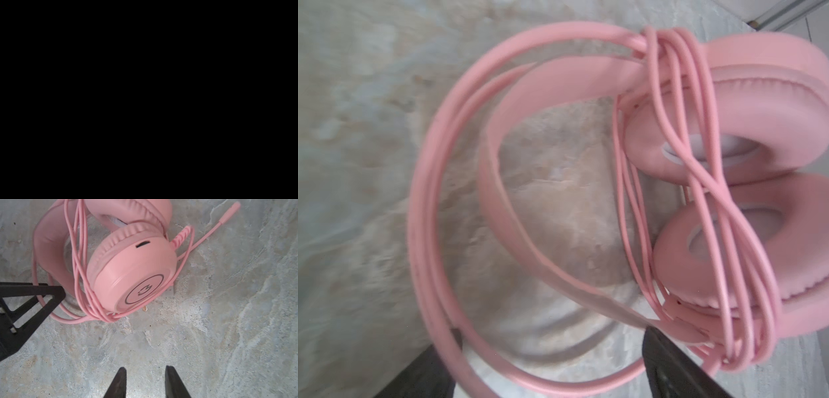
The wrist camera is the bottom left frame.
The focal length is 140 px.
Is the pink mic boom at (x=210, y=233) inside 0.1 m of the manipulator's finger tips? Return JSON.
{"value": false}

